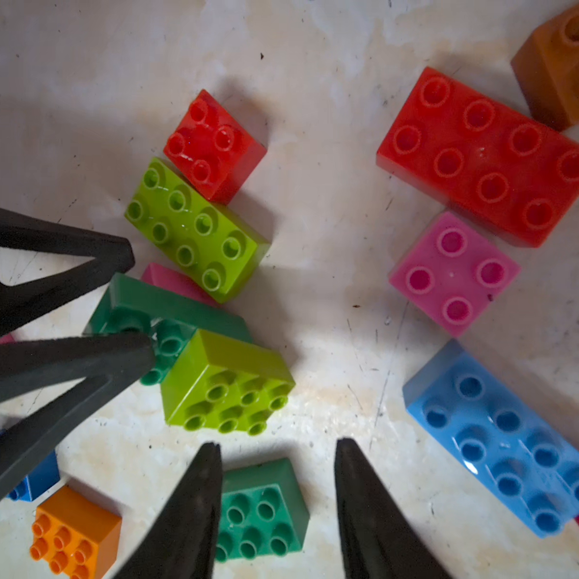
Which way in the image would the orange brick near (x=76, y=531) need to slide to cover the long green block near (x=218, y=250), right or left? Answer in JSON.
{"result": "right"}

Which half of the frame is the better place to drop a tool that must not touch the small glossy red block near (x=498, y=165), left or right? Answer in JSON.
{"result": "left"}

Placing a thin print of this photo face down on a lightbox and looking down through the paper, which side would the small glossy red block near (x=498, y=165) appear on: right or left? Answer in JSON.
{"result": "left"}

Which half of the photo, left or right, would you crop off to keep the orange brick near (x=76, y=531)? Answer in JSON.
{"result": "right"}

